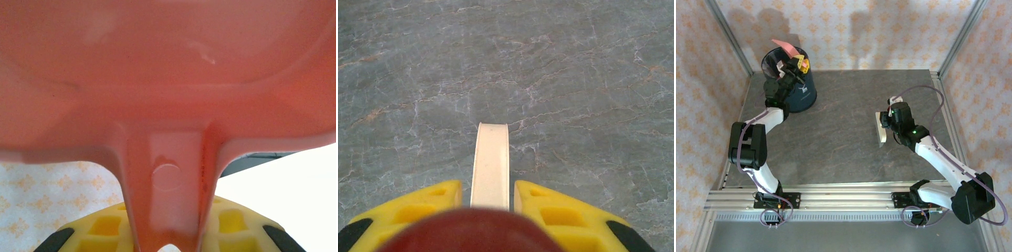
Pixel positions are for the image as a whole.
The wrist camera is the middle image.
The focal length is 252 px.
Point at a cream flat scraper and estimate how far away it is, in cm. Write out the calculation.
Location: (492, 158)
Opposite edges: (473, 164), (508, 167)
Size in pixels = sqrt((508 - 473)**2 + (167 - 164)**2) = 35 px
Actual size ~ 2.4 cm
Distance = focal length * actual size / size in pixels = 252 * 2.4 / 35 = 17.3 cm
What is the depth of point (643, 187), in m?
0.245
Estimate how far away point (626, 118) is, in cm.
27.9
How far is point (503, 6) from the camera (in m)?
0.389
